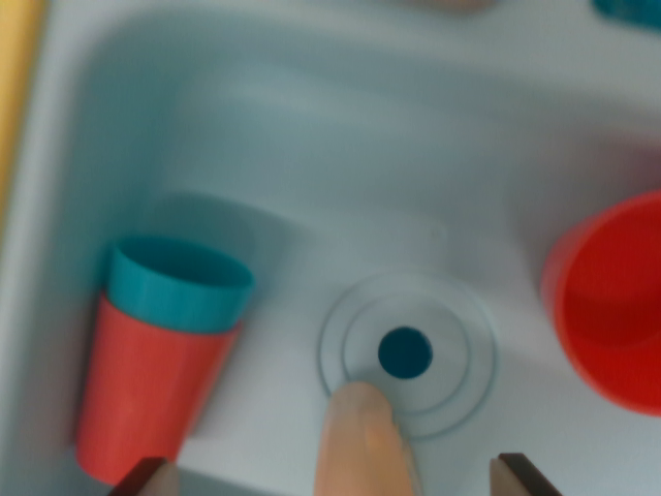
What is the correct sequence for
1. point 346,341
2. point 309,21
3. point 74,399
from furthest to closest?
point 346,341
point 74,399
point 309,21

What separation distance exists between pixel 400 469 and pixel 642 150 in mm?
115

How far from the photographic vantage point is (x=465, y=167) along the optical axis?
201mm

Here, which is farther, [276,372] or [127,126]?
[276,372]

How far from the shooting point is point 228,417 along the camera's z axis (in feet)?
0.71

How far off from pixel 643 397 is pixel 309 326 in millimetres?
101

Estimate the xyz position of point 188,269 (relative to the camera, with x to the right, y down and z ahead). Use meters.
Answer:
(-0.045, 0.005, 0.194)

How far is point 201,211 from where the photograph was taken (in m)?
0.21

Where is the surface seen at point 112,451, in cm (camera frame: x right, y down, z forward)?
(-6.4, 5.7, 18.3)

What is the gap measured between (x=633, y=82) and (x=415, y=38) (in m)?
0.05

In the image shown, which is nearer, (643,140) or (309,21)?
(309,21)

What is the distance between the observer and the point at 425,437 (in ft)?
0.70

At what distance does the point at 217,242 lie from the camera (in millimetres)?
208

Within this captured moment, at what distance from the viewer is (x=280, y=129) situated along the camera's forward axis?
0.664ft

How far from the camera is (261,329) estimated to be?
212 millimetres

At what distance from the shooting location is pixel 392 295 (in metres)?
0.21

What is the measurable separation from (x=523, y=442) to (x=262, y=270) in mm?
105

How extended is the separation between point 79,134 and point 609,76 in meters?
0.12

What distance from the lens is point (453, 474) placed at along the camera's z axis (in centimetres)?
21.6

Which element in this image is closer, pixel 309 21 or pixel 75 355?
pixel 309 21

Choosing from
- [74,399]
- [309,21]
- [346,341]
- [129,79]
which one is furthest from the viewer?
[346,341]

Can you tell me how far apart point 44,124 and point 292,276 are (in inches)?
3.58

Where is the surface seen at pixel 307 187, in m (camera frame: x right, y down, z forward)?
(-0.009, -0.022, 0.205)
